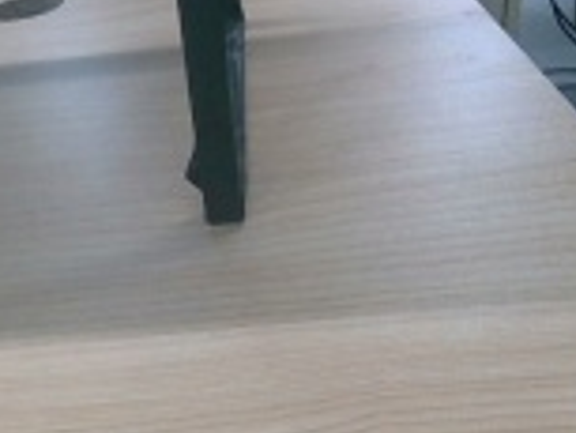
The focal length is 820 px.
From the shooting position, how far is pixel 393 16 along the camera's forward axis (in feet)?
1.435

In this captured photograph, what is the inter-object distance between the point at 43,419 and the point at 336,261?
0.100 m

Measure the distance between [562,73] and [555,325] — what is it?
1571 millimetres

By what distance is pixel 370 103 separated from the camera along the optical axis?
13.71 inches

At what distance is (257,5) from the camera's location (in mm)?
468

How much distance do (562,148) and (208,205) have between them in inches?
5.15

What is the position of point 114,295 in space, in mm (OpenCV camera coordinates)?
(-53, 24, 242)

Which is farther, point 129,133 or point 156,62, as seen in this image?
point 156,62

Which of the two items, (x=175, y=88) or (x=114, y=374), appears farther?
(x=175, y=88)

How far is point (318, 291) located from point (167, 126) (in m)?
0.131

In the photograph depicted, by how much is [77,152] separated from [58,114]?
0.043 meters

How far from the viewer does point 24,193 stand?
0.985 ft

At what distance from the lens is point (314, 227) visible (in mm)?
270

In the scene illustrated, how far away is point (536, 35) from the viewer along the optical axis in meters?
1.733

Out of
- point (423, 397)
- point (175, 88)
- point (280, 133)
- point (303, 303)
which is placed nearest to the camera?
point (423, 397)

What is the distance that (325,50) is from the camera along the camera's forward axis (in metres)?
0.403

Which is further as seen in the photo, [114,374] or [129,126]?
[129,126]

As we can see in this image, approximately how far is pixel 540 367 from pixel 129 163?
0.557 feet

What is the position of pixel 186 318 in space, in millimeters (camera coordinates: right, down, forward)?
(-30, 29, 232)

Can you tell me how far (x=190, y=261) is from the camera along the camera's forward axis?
0.256 m

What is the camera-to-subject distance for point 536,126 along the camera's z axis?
0.326 meters

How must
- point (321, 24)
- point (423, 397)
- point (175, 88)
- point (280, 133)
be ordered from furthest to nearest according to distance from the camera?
1. point (321, 24)
2. point (175, 88)
3. point (280, 133)
4. point (423, 397)

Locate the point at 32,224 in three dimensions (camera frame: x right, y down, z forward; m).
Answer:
(-0.091, 0.003, 0.280)
